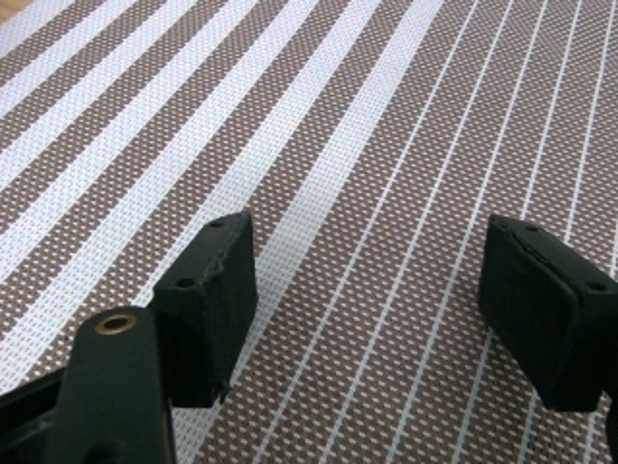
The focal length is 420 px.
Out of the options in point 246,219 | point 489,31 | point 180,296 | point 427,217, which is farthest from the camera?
point 489,31

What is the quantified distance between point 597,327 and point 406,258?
5.4cm

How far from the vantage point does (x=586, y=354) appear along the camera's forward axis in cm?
6.4

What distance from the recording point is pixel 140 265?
0.375ft

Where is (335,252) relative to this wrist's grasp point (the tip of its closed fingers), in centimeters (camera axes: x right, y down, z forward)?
(-0.8, -0.1, 0.2)

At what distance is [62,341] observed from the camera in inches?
4.08

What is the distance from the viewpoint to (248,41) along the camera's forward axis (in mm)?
159

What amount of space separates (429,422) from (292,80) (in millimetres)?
115

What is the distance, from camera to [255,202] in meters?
0.123

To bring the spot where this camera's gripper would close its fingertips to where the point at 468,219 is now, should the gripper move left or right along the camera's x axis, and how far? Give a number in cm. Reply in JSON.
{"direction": "right", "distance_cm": 3.0}

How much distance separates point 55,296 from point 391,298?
86 millimetres

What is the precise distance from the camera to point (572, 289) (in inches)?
2.51

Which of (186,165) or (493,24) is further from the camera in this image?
(493,24)

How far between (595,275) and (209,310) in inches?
2.49

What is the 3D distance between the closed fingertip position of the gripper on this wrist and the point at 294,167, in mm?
37

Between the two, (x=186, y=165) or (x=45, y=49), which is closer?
(x=186, y=165)

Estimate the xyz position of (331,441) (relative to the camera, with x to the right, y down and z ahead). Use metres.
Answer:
(0.005, 0.046, 0.091)

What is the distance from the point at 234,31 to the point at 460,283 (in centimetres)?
12.5

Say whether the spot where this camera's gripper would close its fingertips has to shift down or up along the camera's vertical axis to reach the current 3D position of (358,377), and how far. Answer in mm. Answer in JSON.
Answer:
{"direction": "down", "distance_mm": 28}

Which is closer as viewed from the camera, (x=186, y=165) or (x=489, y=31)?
(x=186, y=165)

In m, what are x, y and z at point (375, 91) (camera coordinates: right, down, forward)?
(0.023, -0.048, 0.143)

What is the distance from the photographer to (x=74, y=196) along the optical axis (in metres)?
0.126

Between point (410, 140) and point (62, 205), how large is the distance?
10.6 cm

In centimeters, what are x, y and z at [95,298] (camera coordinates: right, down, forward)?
(-5.4, 1.7, 11.0)

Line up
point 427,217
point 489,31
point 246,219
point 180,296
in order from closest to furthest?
1. point 180,296
2. point 246,219
3. point 427,217
4. point 489,31

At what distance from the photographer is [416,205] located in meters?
0.120

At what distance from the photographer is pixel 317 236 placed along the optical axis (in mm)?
116
